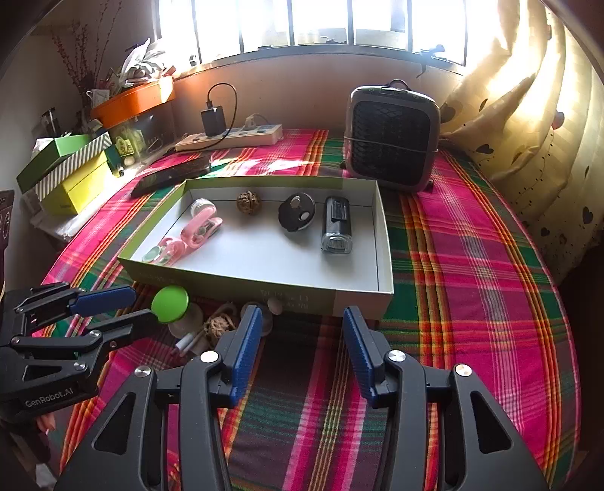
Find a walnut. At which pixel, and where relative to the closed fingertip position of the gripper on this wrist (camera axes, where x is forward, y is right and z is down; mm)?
[248,202], offset (113, -56, -91)

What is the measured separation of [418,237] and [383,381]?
7.41 inches

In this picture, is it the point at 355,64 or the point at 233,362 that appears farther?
the point at 355,64

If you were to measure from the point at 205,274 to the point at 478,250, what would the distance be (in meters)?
0.270

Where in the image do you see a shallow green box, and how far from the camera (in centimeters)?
[362,298], 14.3 centimeters

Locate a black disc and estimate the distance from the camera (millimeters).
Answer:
(297, 212), 228 millimeters

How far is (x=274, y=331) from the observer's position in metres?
0.162

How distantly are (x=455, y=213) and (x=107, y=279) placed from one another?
44.1cm

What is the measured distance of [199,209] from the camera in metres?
0.235

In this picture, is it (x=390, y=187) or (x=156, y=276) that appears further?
(x=390, y=187)

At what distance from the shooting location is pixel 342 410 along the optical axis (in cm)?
12.0

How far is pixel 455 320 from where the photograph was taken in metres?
0.152

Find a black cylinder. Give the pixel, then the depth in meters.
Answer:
(336, 223), 0.207 meters

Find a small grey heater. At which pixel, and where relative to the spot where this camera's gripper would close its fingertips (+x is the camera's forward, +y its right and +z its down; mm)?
[392,135], offset (103, 106, -174)

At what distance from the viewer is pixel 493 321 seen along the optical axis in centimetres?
14.5

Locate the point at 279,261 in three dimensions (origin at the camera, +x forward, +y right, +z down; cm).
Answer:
(20.8, -1.9, 0.7)

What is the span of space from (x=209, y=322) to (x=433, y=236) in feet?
0.749

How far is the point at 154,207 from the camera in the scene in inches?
11.85

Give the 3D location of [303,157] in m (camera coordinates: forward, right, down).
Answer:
(0.373, 0.005, -0.162)

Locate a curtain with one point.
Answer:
[528, 113]

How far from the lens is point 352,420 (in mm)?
114

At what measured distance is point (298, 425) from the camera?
0.114 meters

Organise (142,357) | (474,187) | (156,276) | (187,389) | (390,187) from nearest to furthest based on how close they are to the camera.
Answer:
1. (187,389)
2. (142,357)
3. (156,276)
4. (390,187)
5. (474,187)
